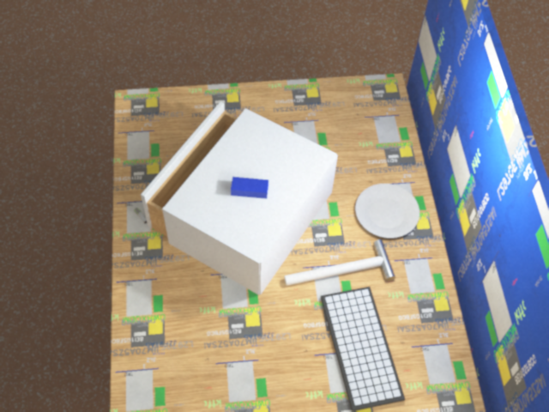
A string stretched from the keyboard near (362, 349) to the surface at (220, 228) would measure 0.5 m.
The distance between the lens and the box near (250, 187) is 1.9 m.
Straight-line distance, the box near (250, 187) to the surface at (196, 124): 0.4 m.
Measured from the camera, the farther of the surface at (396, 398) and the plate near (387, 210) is the plate near (387, 210).
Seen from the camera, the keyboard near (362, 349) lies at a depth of 1.9 m.
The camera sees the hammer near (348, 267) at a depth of 2.0 m.
